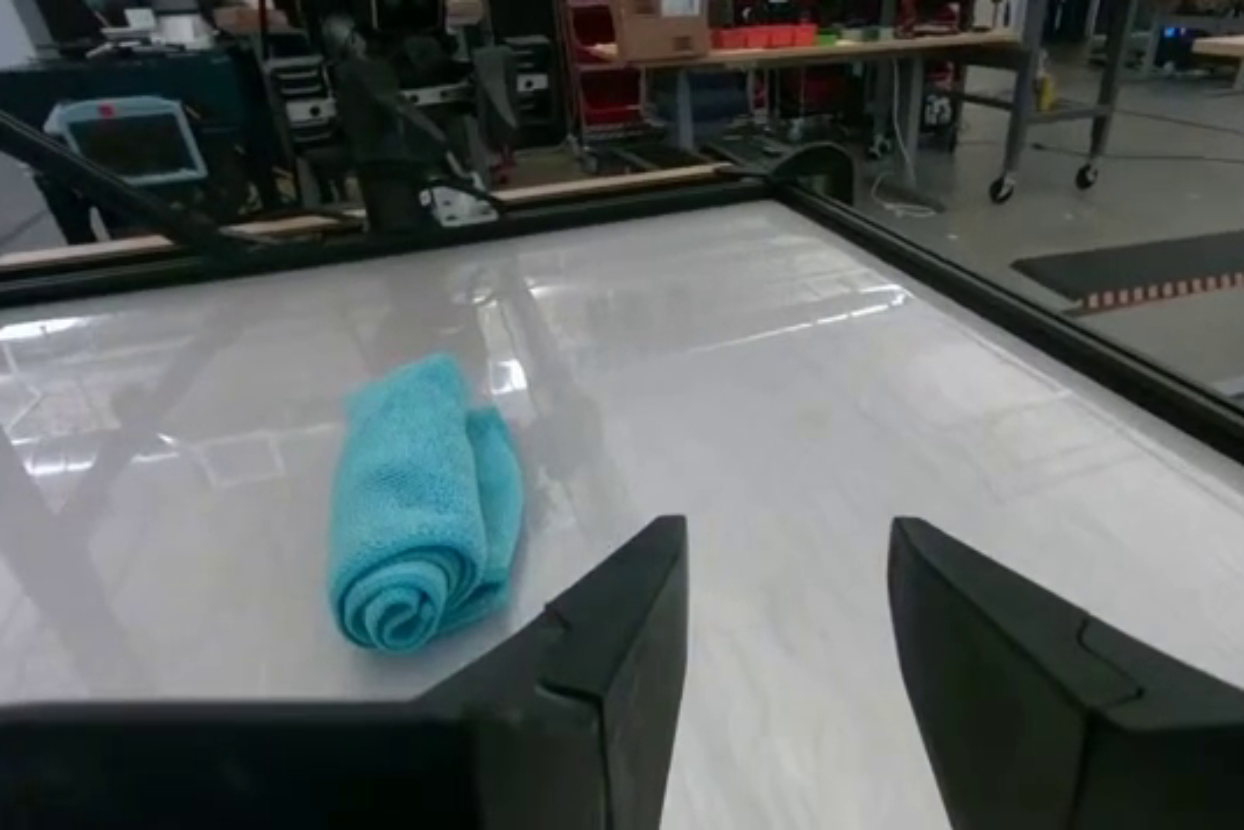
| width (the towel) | 76 millimetres. |
